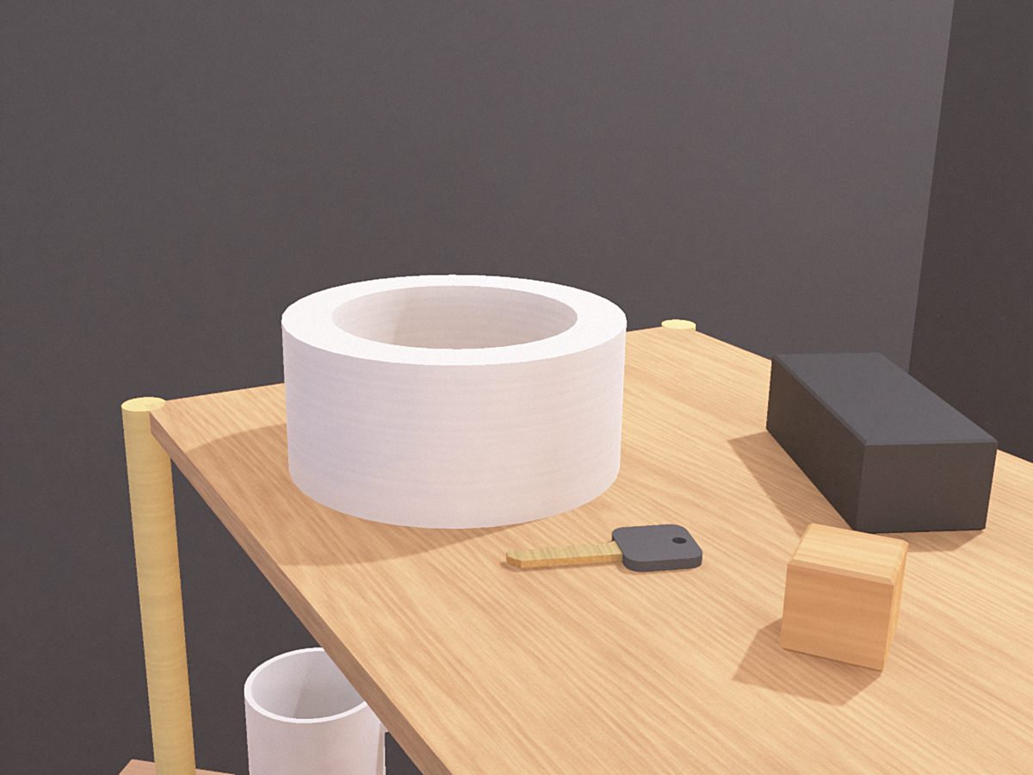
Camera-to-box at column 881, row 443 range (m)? Roughly 0.330 m.
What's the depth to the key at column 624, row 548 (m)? Roughly 0.321 m.
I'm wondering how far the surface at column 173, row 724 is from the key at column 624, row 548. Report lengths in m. Roughly 0.235 m.
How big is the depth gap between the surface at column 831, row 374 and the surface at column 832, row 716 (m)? Roughly 0.134 m.
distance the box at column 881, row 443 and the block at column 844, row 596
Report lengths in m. Roughly 0.074 m.
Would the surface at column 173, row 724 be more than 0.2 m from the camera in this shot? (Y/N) Y.
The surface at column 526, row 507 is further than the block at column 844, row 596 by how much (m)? Roughly 0.074 m.
